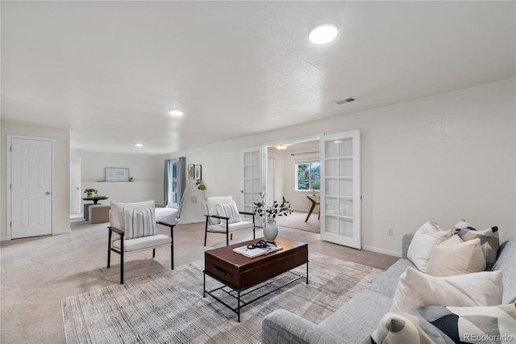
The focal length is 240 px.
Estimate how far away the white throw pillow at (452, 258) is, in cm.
151.9
